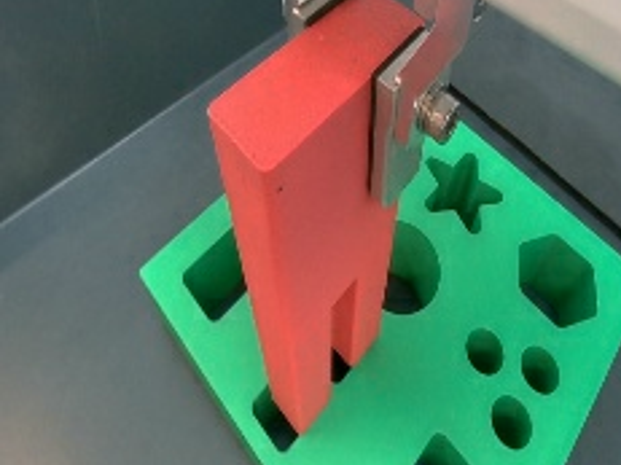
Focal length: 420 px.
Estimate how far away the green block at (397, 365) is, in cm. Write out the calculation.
True span ≈ 23.9 cm
Endpoints: (258, 458), (594, 235)
Apparent span = √((594 - 258)² + (458 - 235)²) = 403 px
Distance = focal length × true span / apparent span = 420 × 23.9 / 403 = 24.9 cm
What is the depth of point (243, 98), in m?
0.110
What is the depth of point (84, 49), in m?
0.321
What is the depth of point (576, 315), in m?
0.279
